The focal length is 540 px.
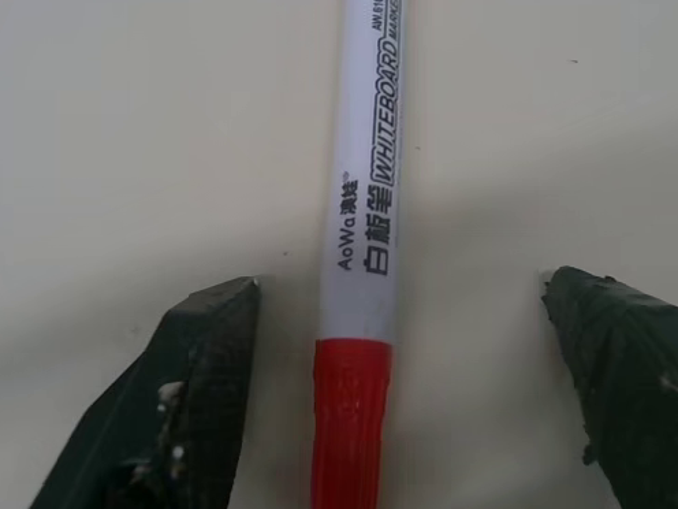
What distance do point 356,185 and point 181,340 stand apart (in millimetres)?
45

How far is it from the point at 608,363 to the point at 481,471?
32 millimetres

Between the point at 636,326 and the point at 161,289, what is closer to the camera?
the point at 636,326

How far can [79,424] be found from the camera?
0.065 m

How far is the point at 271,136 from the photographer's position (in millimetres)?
121

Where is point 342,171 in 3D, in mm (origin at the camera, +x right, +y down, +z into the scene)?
(1, -16, 105)

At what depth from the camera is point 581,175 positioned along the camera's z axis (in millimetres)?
113

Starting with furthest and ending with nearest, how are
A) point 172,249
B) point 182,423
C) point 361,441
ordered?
point 172,249
point 361,441
point 182,423

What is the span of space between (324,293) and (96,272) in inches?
1.91

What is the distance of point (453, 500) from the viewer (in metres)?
0.094

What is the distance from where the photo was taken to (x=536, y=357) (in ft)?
0.331

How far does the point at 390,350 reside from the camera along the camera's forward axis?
96mm

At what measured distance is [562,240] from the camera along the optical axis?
0.108 metres

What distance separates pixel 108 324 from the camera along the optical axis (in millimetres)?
108

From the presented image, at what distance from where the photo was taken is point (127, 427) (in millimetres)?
64

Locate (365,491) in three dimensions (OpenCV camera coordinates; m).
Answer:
(0.004, 0.039, 0.089)

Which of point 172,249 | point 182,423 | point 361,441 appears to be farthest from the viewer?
point 172,249

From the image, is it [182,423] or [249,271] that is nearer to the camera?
[182,423]

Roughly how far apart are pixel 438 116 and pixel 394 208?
0.030m

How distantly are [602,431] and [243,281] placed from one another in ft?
0.213

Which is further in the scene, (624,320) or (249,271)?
(249,271)

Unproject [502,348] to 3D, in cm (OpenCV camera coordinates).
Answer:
(3.1, 1.8, 10.2)
